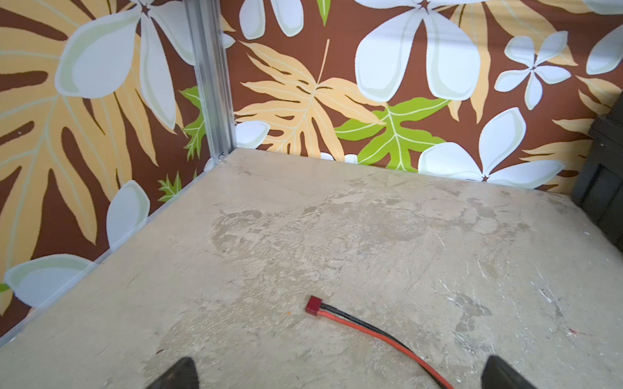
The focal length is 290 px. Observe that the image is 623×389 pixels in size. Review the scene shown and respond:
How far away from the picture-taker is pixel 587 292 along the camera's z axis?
25.5cm

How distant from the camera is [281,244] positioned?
0.32 metres

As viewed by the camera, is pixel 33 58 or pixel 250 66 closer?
pixel 33 58

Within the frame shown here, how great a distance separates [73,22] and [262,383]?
357 mm

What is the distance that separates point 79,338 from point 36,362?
24mm

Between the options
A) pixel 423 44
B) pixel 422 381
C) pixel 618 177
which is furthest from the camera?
pixel 423 44

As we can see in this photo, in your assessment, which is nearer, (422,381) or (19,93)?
(422,381)

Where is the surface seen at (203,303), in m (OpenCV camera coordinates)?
(-0.092, 0.090, 0.259)

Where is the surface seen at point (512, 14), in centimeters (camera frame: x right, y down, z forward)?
(27.1, -22.7, 37.2)

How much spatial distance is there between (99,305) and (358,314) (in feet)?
0.72

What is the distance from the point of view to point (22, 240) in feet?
0.95

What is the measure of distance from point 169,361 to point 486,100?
0.50 metres

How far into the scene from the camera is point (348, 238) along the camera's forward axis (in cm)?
32.8

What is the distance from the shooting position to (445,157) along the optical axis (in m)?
0.48

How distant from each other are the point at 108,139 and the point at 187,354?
0.26 meters

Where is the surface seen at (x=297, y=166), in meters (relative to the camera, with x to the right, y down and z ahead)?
(-0.019, -0.041, 0.477)

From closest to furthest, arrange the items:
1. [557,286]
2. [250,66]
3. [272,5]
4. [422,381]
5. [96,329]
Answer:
1. [422,381]
2. [96,329]
3. [557,286]
4. [272,5]
5. [250,66]

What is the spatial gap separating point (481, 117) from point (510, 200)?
0.435 ft

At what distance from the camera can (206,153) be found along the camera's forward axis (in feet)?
1.80

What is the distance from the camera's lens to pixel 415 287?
0.876ft

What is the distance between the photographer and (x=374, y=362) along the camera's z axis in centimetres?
20.9

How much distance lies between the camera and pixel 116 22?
14.03 inches
